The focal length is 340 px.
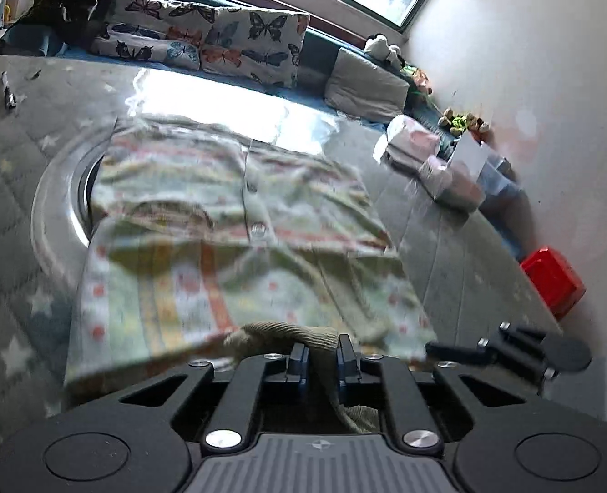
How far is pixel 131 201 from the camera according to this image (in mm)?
272

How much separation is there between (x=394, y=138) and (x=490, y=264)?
36.4 centimetres

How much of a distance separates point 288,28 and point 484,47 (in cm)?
145.1

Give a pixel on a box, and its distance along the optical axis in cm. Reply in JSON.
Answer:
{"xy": [448, 167], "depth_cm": 58.8}

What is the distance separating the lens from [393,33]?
2622 mm

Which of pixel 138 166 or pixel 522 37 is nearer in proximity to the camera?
pixel 138 166

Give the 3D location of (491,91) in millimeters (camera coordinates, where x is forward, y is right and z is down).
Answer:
(1913, 1278, -1098)

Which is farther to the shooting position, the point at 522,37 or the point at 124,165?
the point at 522,37

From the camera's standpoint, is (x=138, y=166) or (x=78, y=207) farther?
(x=138, y=166)

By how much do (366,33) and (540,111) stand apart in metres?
1.691

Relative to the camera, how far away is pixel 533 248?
1.636m

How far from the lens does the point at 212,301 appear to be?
229mm

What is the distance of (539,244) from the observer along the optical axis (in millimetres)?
1601

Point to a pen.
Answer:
(8,92)

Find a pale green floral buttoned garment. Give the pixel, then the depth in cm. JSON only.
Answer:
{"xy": [239, 223], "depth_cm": 31.8}

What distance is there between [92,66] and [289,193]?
0.425 m

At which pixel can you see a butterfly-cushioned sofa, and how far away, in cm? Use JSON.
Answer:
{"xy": [211, 45], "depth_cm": 157.7}

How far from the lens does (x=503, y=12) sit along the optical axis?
173.9 cm

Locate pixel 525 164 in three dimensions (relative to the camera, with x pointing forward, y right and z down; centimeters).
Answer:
(170.4, 134.2, -51.8)

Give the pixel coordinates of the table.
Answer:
(2, 223)

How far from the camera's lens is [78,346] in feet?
0.517

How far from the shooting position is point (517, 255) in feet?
5.125
